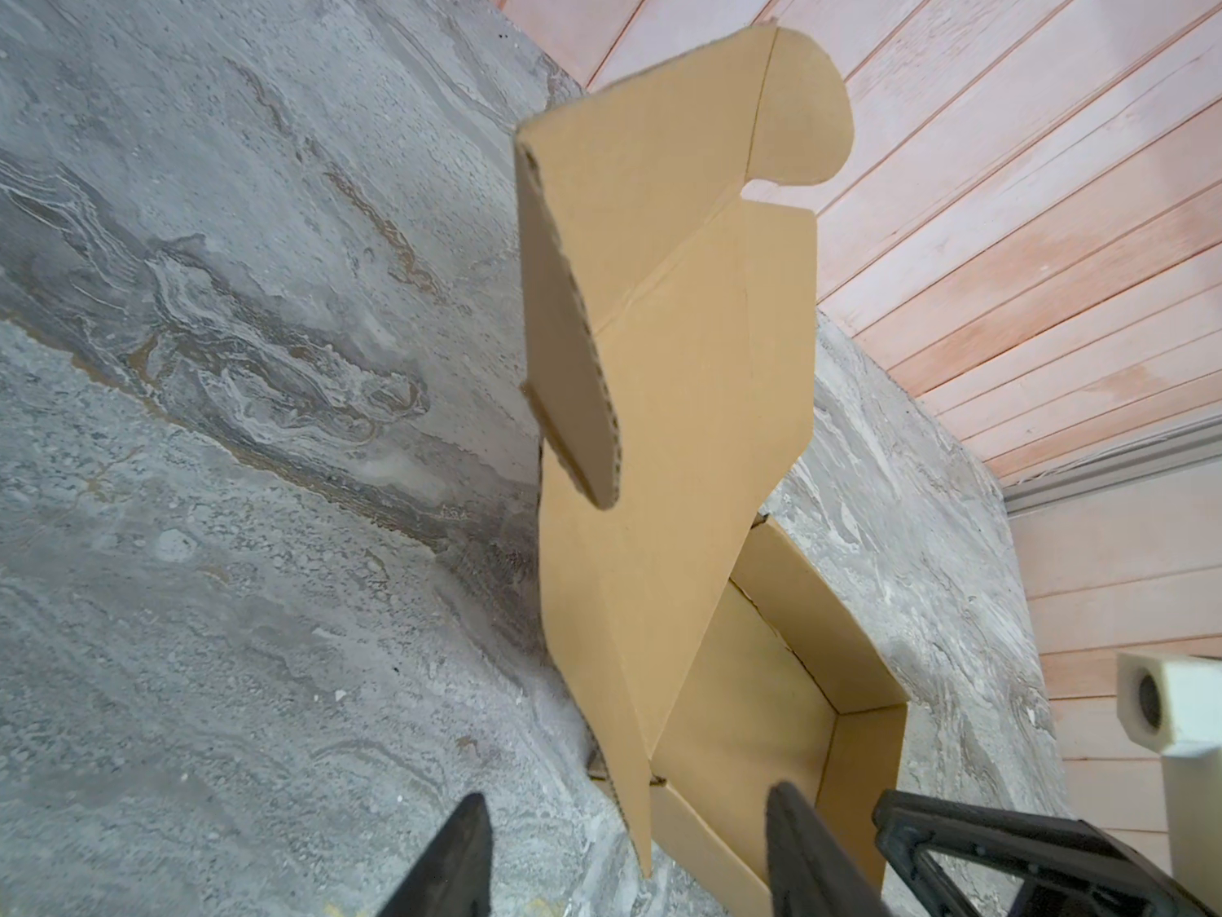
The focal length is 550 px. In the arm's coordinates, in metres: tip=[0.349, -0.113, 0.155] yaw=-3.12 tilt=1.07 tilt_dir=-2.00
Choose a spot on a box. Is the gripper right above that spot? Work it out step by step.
Box: at (734, 687)
Going straight down, the gripper lands at: (382, 793)
Gap right in the image ≈ 0.185 m
Gap up in the image ≈ 0.048 m
Image right, in the arm's axes = (cos(yaw), sin(yaw)) = (cos(-3.12), sin(-3.12)) = (-1.000, -0.022)
Image up, in the arm's axes = (-sin(yaw), cos(yaw)) = (0.022, -1.000)
Move = gap right × image right + gap up × image up = 0.185 × (-1.000, -0.022) + 0.048 × (0.022, -1.000) = (-0.184, -0.052) m
New position = tip + move = (0.349, -0.113) + (-0.184, -0.052) = (0.165, -0.165) m
Distance to move = √((-0.184)² + (-0.052)²) = 0.191 m
Lined up (within 0.02 m)? 0.191 ≥ 0.02, so no
